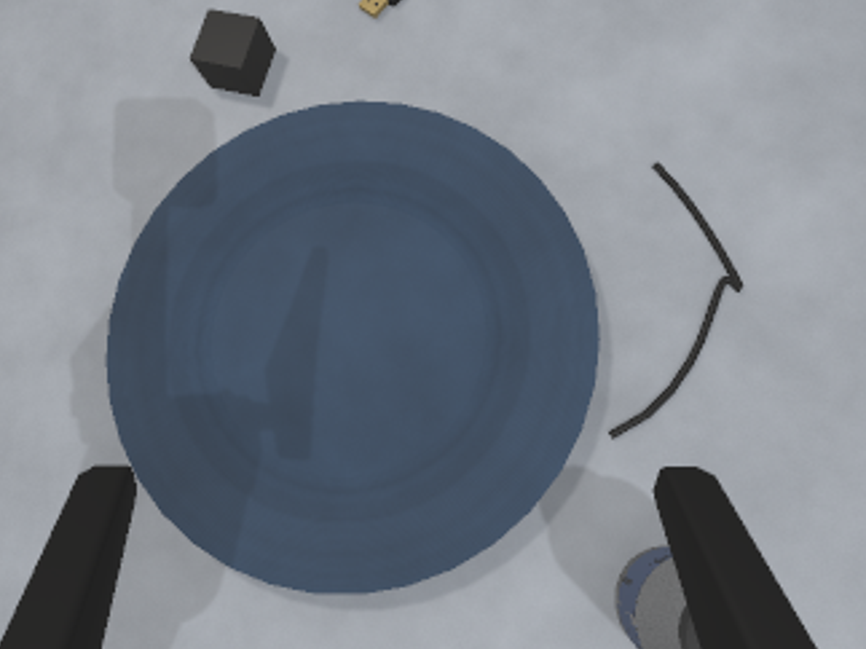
Exercise: find the lateral displacement from the fingertips to the plate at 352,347.
7 millimetres to the left
Is the block at a distance of less than 600 millimetres from the tips of the gripper fingers?
A. No
B. Yes
B
tool tip to the surface at 483,73, distance please
A. 361 millimetres
B. 220 millimetres
A
